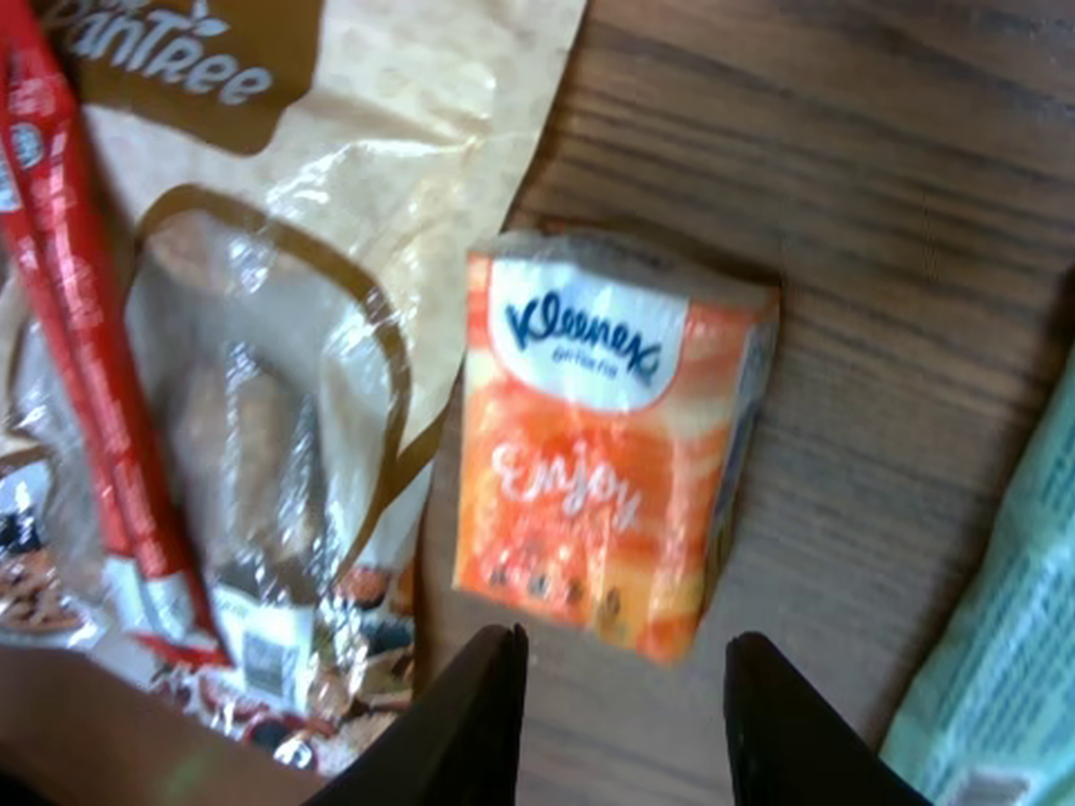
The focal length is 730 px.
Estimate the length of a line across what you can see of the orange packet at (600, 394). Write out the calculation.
True size ≈ 7.6 cm
Endpoints: (550, 617), (635, 243)
Apparent size = sqrt((635 - 550)^2 + (617 - 243)^2) = 384 px
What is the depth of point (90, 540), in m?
0.187
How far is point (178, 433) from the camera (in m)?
0.161
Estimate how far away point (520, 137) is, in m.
0.130
